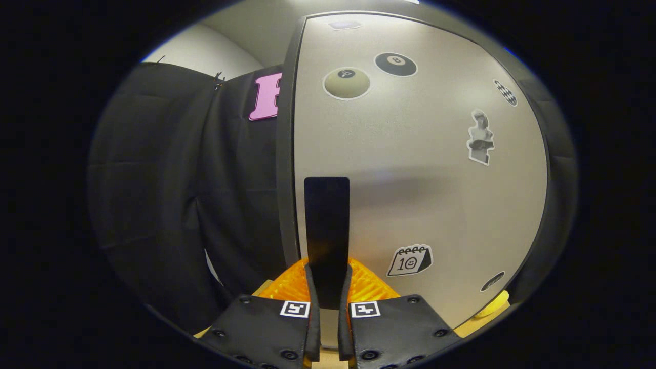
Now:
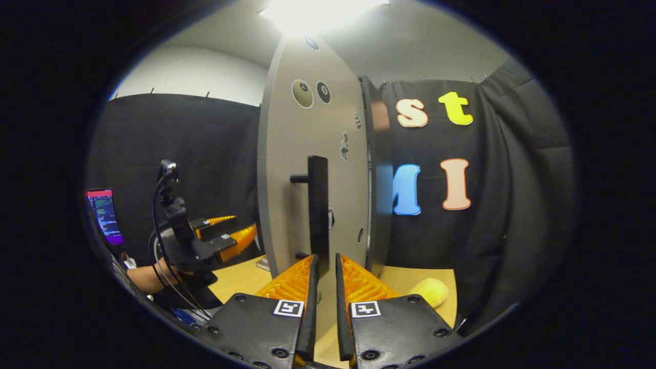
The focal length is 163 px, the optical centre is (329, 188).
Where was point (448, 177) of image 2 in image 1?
hidden
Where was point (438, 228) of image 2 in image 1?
hidden
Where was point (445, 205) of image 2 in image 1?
hidden
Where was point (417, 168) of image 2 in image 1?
hidden
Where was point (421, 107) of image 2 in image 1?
hidden
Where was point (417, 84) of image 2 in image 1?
hidden
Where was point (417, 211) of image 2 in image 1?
hidden
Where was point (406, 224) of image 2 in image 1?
hidden
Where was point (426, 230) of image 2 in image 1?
hidden
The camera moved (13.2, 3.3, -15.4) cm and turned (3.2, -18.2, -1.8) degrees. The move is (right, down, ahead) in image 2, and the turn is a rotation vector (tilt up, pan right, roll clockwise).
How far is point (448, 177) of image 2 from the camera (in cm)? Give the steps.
Same point in image 1: hidden, so can't triangulate
Depth by eye ≈ 72.1 cm
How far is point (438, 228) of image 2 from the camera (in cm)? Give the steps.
Same point in image 1: hidden, so can't triangulate
Depth by eye ≈ 73.9 cm
